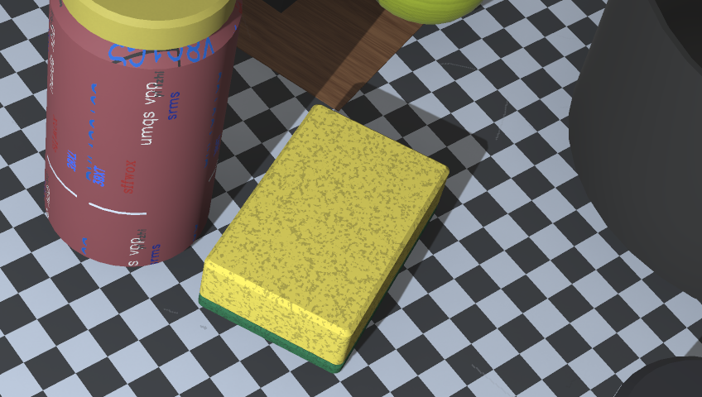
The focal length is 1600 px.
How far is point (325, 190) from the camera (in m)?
0.67
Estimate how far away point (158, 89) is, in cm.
57.4
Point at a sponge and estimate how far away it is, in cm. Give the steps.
Pixel: (323, 237)
Edges: (252, 193), (395, 278)
Apparent size = √((395 - 252)² + (278 - 193)²) = 166 px
Real size ≈ 6.9 cm
Depth = focal length · real size / apparent size = 1600 · 6.9 / 166 = 66.5 cm
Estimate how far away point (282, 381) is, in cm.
64.8
